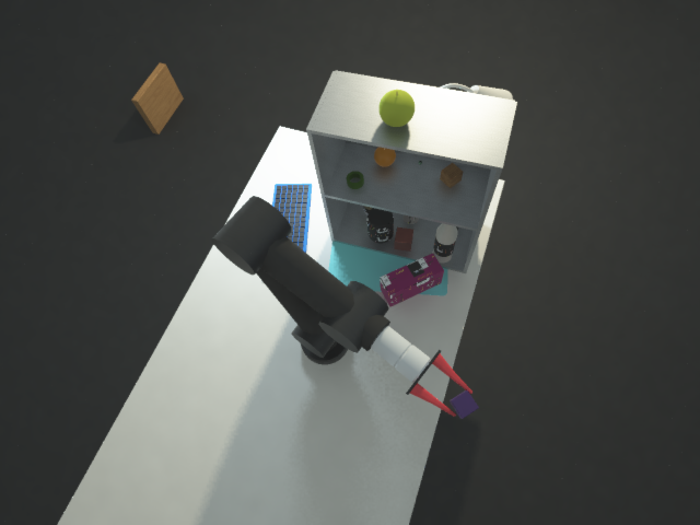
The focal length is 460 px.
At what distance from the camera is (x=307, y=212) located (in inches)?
61.17

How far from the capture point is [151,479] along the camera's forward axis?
1.230 m

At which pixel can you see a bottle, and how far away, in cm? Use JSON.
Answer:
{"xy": [444, 242], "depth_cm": 132.2}

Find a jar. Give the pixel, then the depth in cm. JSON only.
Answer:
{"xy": [380, 225], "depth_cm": 139.4}

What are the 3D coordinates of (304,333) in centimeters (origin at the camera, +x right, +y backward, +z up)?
(-11.7, -119.9, -18.2)

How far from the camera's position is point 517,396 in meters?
1.993

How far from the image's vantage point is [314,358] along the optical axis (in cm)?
130.8

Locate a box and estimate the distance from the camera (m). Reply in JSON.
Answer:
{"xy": [411, 279], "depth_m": 1.331}

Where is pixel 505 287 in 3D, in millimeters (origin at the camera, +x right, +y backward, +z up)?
(746, -2220, -118)

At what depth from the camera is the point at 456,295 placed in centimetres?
139.7

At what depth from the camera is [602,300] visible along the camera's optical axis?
2.155 meters

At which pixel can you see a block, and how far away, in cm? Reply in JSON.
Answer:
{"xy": [404, 238], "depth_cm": 142.5}

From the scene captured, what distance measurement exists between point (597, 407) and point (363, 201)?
1444 mm

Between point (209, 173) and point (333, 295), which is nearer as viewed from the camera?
point (333, 295)

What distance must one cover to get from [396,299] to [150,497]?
33.15 inches

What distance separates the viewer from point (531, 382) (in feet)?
6.611

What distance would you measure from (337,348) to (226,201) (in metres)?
1.522

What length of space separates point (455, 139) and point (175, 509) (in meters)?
1.144

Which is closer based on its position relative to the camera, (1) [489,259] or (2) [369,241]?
(2) [369,241]

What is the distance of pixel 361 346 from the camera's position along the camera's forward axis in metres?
0.996

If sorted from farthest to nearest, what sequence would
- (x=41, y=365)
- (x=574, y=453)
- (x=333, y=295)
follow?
(x=41, y=365) > (x=574, y=453) > (x=333, y=295)
